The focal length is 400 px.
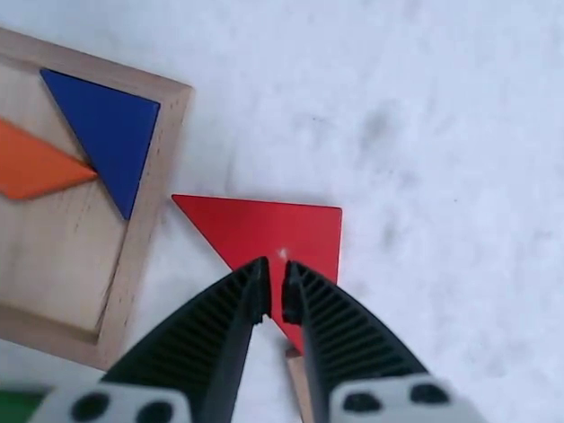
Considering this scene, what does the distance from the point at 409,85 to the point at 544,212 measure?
3.09 inches

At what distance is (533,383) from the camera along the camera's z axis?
177mm

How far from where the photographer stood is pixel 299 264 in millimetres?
128

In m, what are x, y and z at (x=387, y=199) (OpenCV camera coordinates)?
(0.044, -0.005, 0.169)

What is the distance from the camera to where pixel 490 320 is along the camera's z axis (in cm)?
17.4

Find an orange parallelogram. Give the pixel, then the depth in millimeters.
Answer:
[29, 163], 160 millimeters

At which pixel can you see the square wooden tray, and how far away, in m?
(141, 259), 0.162 m

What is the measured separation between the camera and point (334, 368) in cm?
8.6

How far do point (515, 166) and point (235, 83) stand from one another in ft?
0.397

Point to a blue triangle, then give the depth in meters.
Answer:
(108,128), 0.157 meters

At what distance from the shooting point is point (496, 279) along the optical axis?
172 millimetres

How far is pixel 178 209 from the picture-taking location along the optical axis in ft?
0.548

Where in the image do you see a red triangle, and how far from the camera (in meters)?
[268, 227], 0.163 meters

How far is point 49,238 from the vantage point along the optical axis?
16.7 cm

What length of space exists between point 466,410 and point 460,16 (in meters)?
0.150

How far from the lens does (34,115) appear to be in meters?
0.163

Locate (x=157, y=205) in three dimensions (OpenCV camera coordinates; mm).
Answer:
(-49, -2, 160)

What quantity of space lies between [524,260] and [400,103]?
3.38 inches
